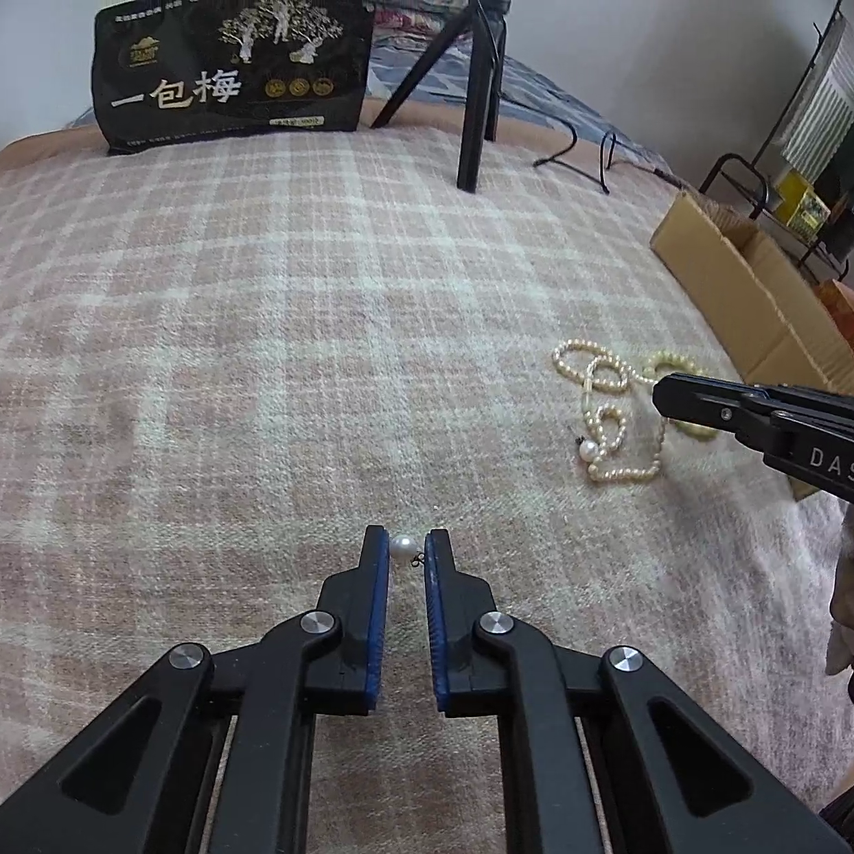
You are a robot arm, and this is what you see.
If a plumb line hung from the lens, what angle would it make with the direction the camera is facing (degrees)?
33 degrees
